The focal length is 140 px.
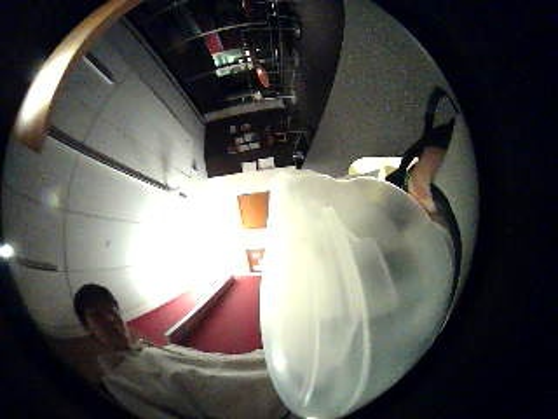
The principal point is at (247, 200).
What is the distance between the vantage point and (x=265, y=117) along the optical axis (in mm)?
3954

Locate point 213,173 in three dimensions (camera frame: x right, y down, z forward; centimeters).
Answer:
(-107.2, -84.8, 416.8)

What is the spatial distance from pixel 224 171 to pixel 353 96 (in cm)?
409.8

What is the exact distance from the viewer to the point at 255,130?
4.037m

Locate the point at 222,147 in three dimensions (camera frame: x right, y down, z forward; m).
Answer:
(-0.821, -1.730, 4.201)

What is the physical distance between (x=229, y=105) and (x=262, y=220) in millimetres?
4059

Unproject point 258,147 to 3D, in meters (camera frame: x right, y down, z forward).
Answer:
(0.342, -1.589, 3.887)

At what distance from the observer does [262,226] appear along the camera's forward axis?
4.305 m

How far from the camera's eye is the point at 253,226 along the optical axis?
433.9 cm

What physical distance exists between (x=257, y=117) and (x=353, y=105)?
14.905ft

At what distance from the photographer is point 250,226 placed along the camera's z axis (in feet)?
14.277

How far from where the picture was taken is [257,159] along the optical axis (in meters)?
3.889

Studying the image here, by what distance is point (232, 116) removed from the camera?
4.078 metres

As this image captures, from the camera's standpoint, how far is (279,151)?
149.89 inches

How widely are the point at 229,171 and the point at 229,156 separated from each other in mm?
489

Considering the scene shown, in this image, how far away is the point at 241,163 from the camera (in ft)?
13.154
